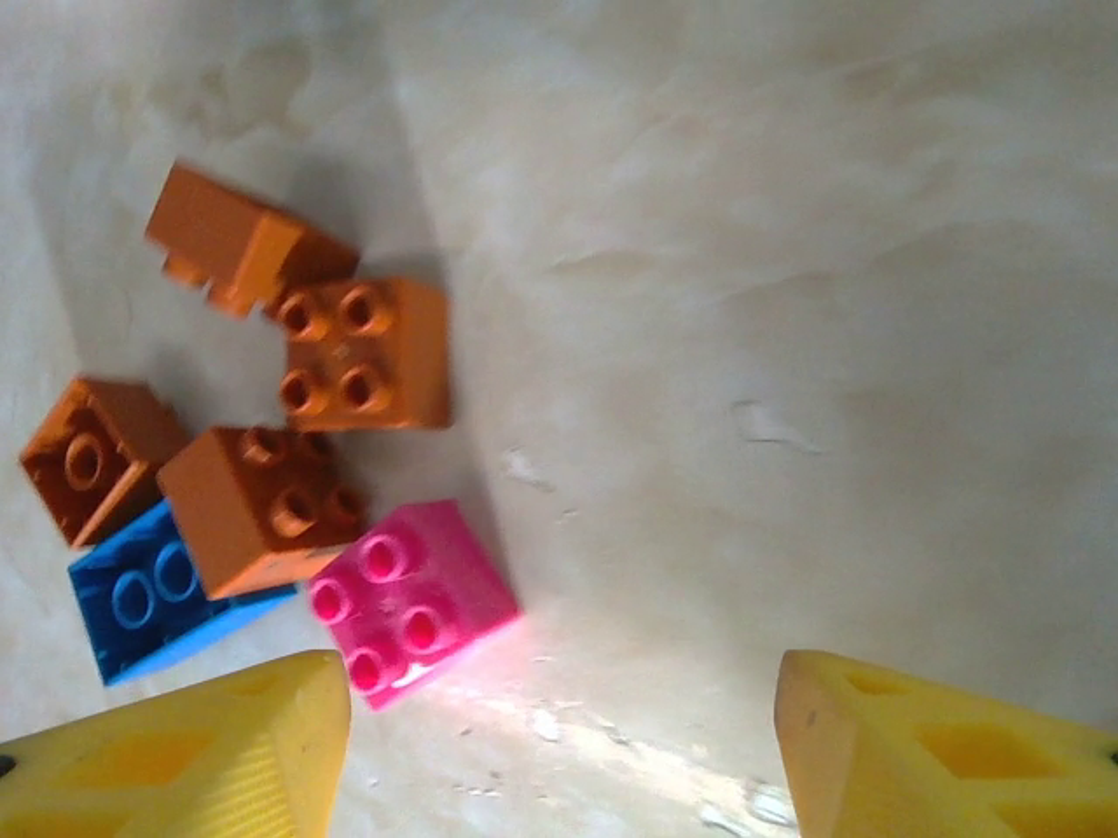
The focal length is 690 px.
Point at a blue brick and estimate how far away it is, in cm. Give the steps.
Pixel: (149, 615)
Edge pixels: (133, 520), (205, 646)
Size in the image = sqrt((205 - 133)^2 + (646 - 520)^2) = 145 px
Actual size ≈ 3.4 cm
Depth = focal length * actual size / size in the image = 690 * 3.4 / 145 = 16.2 cm
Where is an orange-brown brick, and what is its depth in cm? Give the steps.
Pixel: (262, 507)
Edge pixels: (181, 536), (336, 470)
Size in the image = sqrt((336 - 181)^2 + (536 - 470)^2) = 168 px
Actual size ≈ 3.6 cm
Depth = focal length * actual size / size in the image = 690 * 3.6 / 168 = 14.8 cm
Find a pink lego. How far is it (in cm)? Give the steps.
Pixel: (413, 592)
Edge pixels: (338, 644), (482, 548)
Size in the image = sqrt((482 - 338)^2 + (644 - 548)^2) = 173 px
Actual size ≈ 3.5 cm
Depth = focal length * actual size / size in the image = 690 * 3.5 / 173 = 14.0 cm
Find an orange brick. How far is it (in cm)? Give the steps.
Pixel: (231, 243)
Edge pixels: (218, 308), (270, 205)
Size in the image = sqrt((270 - 218)^2 + (308 - 205)^2) = 115 px
Actual size ≈ 2.4 cm
Depth = focal length * actual size / size in the image = 690 * 2.4 / 115 = 14.4 cm
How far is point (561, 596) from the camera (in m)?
0.147
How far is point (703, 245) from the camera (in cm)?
13.9
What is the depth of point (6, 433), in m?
0.216
